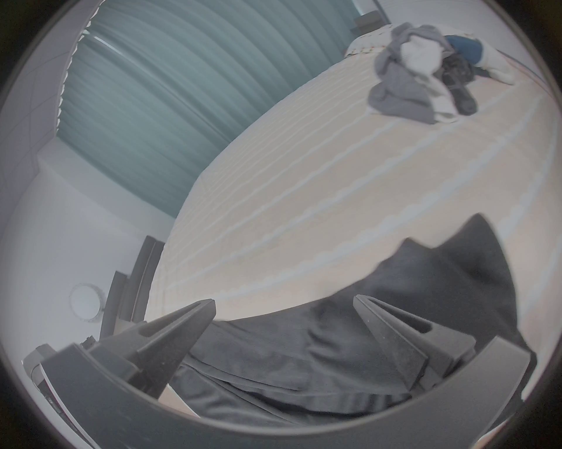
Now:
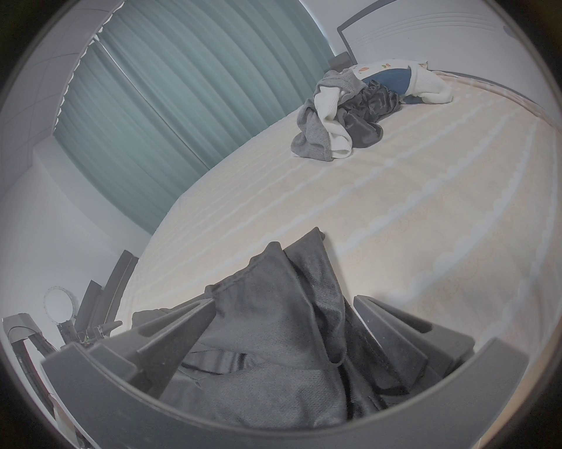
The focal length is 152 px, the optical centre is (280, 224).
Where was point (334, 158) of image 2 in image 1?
[436, 121]
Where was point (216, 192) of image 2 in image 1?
[256, 162]
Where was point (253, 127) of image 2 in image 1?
[276, 93]
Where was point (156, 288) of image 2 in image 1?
[194, 285]
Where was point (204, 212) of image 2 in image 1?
[245, 187]
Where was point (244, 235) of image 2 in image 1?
[340, 217]
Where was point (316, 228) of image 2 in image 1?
[477, 215]
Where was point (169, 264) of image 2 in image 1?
[208, 255]
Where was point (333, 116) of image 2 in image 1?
[434, 71]
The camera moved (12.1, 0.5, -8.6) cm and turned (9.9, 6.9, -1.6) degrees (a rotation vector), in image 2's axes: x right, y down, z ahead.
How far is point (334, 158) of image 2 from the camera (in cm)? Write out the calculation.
Match in image 1: (436, 121)
Lens distortion: too large to triangulate
Depth: about 27.8 cm
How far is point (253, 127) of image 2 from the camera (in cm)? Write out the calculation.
Match in image 1: (276, 93)
Lens distortion: too large to triangulate
Depth: about 132.0 cm
